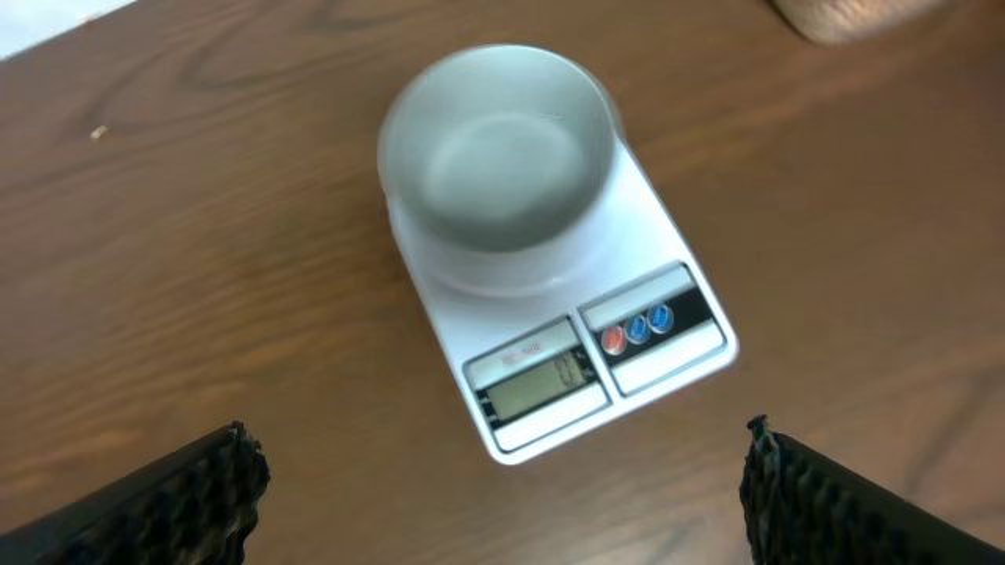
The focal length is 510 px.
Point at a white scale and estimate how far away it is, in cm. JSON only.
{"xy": [581, 324], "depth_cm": 28.8}
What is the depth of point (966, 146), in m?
0.32
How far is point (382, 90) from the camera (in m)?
0.37
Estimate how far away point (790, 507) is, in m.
0.08
